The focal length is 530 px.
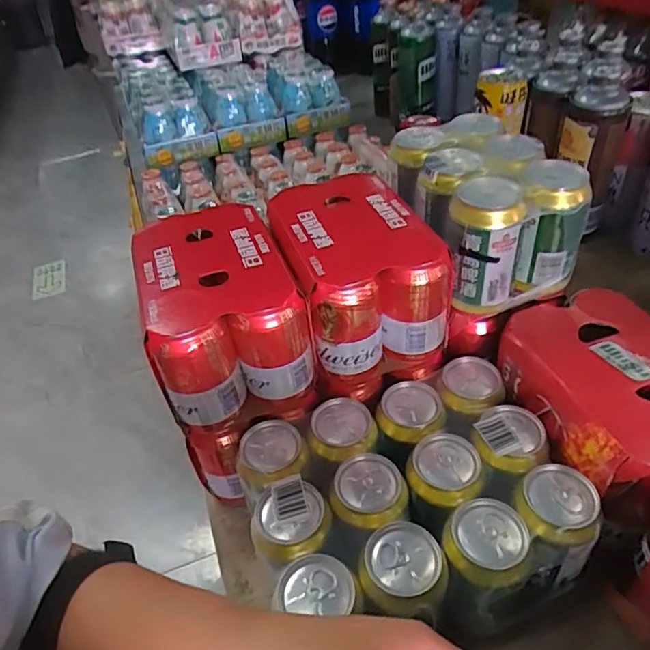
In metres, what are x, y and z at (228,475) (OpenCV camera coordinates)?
(-0.092, 0.143, 0.507)

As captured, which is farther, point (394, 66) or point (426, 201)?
point (394, 66)

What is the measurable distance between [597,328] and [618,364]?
4.6 cm

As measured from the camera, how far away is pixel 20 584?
26.2 centimetres

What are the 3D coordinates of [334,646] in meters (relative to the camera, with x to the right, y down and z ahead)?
(0.004, 0.133, 0.221)

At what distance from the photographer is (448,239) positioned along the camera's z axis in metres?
0.478

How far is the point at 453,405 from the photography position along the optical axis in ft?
1.630

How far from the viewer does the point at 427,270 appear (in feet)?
1.459

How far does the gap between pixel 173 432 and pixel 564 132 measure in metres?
1.457

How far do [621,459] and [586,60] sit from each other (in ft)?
2.171

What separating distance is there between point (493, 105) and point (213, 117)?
1.731 ft

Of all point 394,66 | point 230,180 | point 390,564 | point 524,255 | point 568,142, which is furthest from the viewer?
point 394,66

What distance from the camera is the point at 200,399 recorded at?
0.438 metres

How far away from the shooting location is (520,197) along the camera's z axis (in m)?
0.446

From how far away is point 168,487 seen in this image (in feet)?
5.877

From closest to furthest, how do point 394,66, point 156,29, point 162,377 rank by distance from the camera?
point 162,377, point 156,29, point 394,66

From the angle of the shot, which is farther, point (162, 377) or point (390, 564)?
point (162, 377)

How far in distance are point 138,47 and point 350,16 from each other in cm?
60.3

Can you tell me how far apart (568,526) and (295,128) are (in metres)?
0.833

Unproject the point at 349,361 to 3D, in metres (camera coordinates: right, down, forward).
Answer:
(0.022, 0.033, 0.481)

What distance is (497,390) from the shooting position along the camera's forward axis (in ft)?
1.593

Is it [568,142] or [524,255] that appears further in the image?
[568,142]

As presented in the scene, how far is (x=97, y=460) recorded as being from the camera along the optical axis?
1.845 metres
